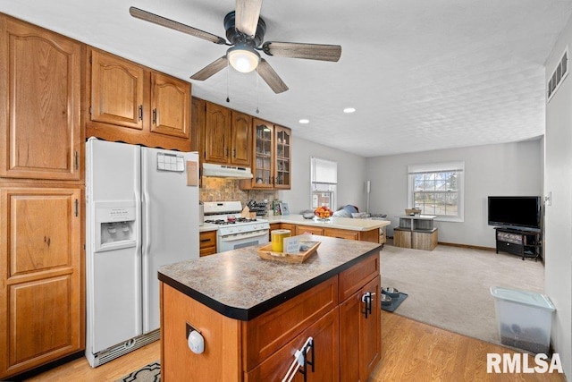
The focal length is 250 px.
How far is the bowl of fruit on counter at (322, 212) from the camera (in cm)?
367.8
